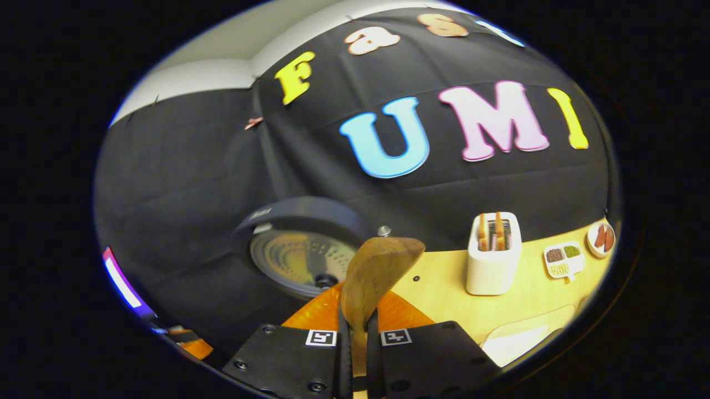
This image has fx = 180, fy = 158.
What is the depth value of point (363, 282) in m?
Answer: Depth: 0.085 meters.
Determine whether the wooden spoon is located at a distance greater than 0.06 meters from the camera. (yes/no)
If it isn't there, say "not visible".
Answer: Yes.
